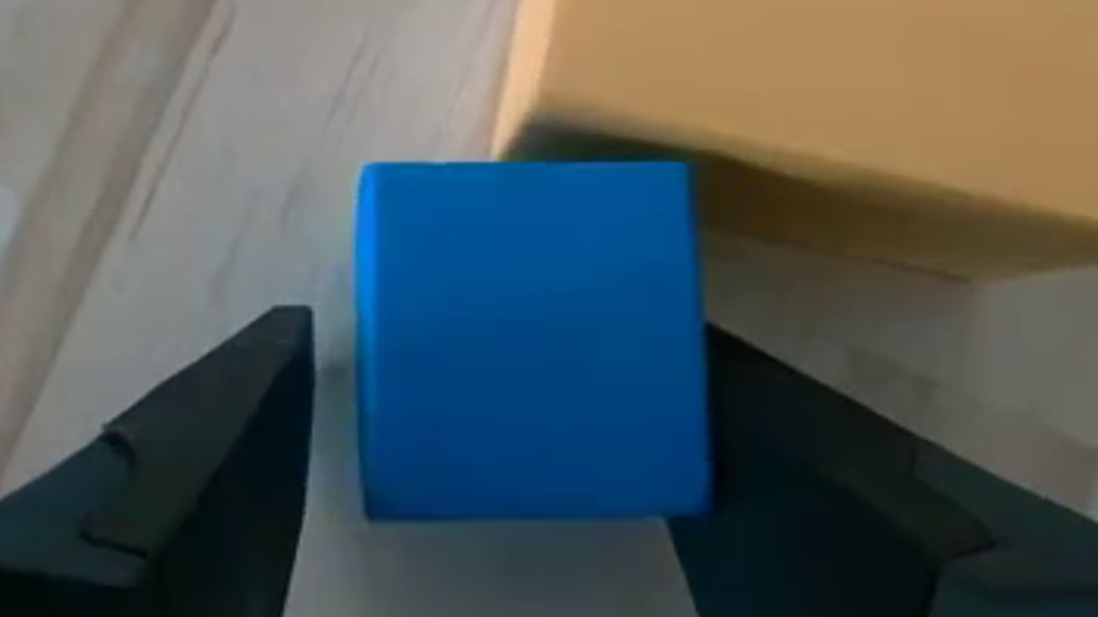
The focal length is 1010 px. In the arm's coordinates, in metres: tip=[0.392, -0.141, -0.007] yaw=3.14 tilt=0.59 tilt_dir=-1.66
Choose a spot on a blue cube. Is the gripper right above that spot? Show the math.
Blue cube: at (528, 338)
Where the gripper would land: (496, 360)
Offset right in the image ≈ -0.001 m
Offset up in the image ≈ 0.000 m
Image right, in the arm's axes = (cos(yaw), sin(yaw)) = (cos(3.14), sin(3.14)) = (-1.000, 0.002)
Image up, in the arm's axes = (-sin(yaw), cos(yaw)) = (-0.002, -1.000)
Move = offset right · image right + offset up · image up = -0.001 · (-1.000, 0.002) + 0.000 · (-0.002, -1.000) = (0.001, 0.000) m
Target = tip + move = (0.392, -0.141) + (0.001, 0.000) = (0.393, -0.141) m
Distance to move = √(0.001² + 0.000²) = 0.001 m
Lined up (within 0.02 m)? 0.001 < 0.02, so yes
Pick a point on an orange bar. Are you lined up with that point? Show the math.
Orange bar: at (865, 51)
Where the gripper would land: (496, 360)
Offset right in the image ≈ 0.030 m
Offset up in the image ≈ 0.026 m
Image right, in the arm's axes = (cos(yaw), sin(yaw)) = (cos(3.14), sin(3.14)) = (-1.000, 0.002)
Image up, in the arm's axes = (-sin(yaw), cos(yaw)) = (-0.002, -1.000)
Move = offset right · image right + offset up · image up = 0.030 · (-1.000, 0.002) + 0.026 · (-0.002, -1.000) = (-0.030, -0.026) m
Target = tip + move = (0.392, -0.141) + (-0.030, -0.026) = (0.362, -0.167) m
Distance to move = √((-0.030)² + (-0.026)²) = 0.040 m
Lined up (within 0.02 m)? 0.040 ≥ 0.02, so no
